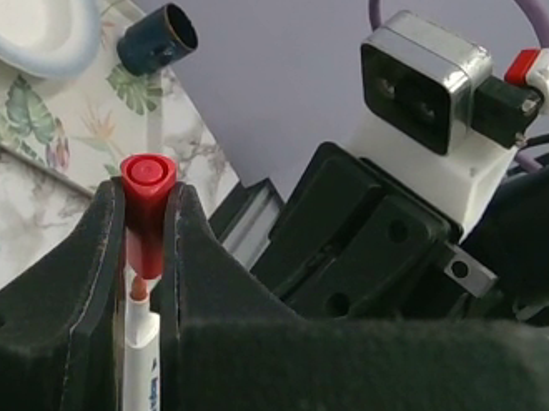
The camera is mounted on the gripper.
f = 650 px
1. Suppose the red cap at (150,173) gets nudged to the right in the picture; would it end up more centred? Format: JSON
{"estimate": "yes"}
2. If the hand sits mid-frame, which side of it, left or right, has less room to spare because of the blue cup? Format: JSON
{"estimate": "left"}
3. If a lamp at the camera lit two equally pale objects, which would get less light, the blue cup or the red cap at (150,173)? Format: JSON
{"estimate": "the blue cup"}
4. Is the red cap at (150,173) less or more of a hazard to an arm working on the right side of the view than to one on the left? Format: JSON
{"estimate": "less"}
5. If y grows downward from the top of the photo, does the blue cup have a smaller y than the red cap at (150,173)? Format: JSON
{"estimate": "yes"}
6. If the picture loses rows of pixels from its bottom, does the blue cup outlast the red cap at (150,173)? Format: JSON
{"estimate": "yes"}
